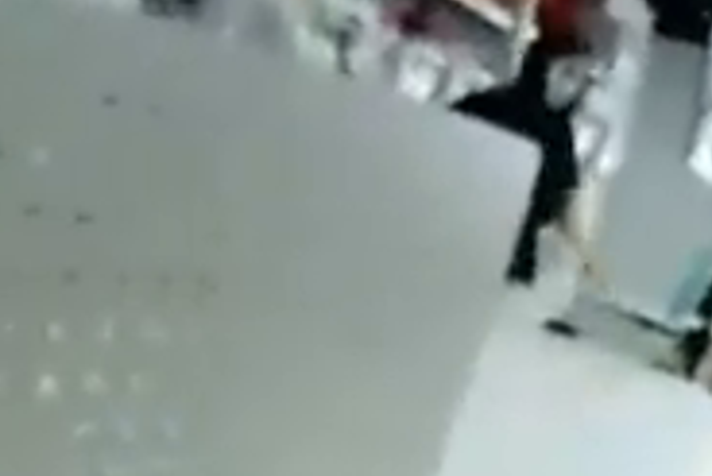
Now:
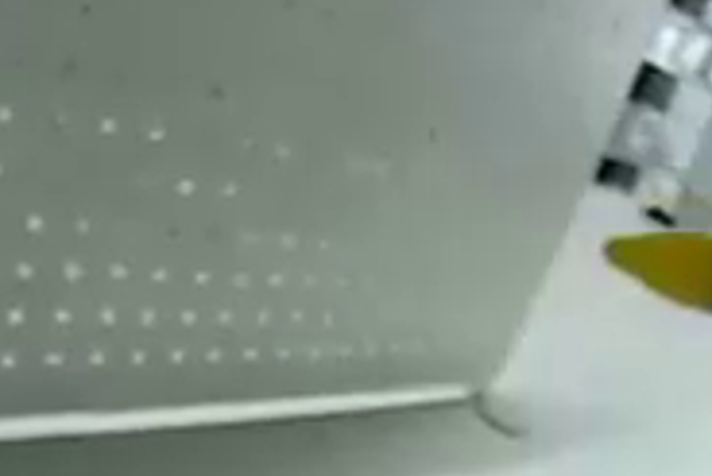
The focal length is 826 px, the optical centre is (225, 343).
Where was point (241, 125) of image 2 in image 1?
[84, 411]
